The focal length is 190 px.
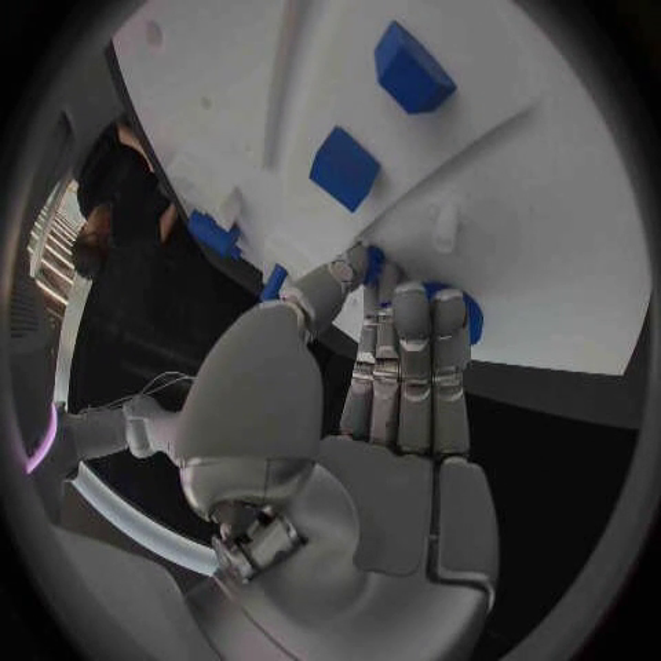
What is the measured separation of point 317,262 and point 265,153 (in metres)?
0.090

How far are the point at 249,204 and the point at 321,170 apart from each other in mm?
115

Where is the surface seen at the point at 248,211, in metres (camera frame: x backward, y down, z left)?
(-0.149, -0.089, 0.078)

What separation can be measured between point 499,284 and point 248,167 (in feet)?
0.530

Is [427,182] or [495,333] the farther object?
[495,333]

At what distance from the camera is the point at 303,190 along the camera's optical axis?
95 millimetres

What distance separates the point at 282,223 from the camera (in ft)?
0.458

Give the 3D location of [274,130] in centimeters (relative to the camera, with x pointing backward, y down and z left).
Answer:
(-6.8, -7.8, 2.8)

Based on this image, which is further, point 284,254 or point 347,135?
point 284,254

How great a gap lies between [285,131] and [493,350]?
0.613 ft

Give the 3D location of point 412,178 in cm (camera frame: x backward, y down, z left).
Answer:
(-5.6, -4.5, -2.9)

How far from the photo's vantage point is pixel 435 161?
46 mm

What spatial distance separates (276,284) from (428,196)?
15.9 cm

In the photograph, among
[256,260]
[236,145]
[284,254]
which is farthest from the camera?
[256,260]

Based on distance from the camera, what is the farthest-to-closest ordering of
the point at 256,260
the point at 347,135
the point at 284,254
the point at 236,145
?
the point at 256,260, the point at 284,254, the point at 236,145, the point at 347,135

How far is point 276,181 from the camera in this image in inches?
3.99

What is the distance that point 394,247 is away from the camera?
0.104 metres

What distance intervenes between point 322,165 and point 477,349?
0.534 ft

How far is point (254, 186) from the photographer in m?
0.115

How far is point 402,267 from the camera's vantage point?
0.116 metres

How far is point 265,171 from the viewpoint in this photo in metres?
0.098

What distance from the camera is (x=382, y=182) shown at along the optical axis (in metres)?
0.065

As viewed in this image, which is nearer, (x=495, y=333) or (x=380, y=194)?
(x=380, y=194)
